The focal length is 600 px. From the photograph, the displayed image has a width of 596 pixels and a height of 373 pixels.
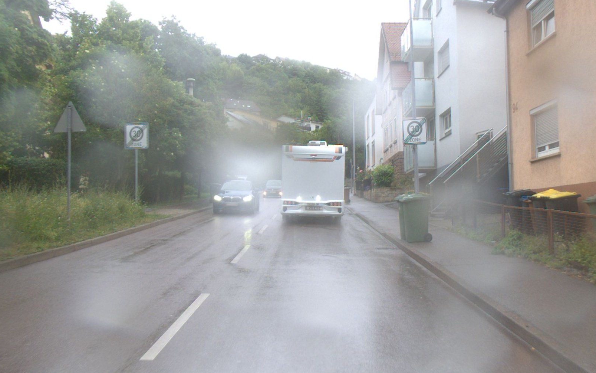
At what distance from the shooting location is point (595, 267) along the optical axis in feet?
26.2

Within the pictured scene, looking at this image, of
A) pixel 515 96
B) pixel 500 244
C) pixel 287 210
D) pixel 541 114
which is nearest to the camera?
pixel 500 244

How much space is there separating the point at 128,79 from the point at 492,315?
23.6 metres

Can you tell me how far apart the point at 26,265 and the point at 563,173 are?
11.9 meters

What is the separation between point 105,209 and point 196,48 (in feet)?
140

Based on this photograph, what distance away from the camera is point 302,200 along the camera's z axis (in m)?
20.4

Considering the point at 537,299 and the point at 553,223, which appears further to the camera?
the point at 553,223

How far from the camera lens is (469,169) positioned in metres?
20.9

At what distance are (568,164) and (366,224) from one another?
7785 millimetres

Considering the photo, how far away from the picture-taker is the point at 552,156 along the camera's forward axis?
1514 cm

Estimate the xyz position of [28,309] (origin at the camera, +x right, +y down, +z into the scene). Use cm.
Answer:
(-317, 138, 721)

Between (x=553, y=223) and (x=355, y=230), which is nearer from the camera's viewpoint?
(x=553, y=223)

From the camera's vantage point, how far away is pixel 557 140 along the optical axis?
14903 millimetres

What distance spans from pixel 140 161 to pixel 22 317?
834 inches

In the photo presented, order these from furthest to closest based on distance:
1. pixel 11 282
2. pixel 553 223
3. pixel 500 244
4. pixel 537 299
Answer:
pixel 500 244
pixel 553 223
pixel 11 282
pixel 537 299

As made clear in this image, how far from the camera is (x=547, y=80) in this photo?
15.1 metres

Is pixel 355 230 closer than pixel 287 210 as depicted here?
Yes

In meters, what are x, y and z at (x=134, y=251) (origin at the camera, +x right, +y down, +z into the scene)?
(-3.47, 1.33, 12.96)

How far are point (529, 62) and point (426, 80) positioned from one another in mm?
11827

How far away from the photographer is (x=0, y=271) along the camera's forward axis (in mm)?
9840

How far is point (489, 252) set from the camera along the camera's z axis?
11.4 metres

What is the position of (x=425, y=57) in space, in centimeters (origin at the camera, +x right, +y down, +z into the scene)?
(639, -614, 2956)

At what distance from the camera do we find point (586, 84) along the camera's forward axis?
1305cm
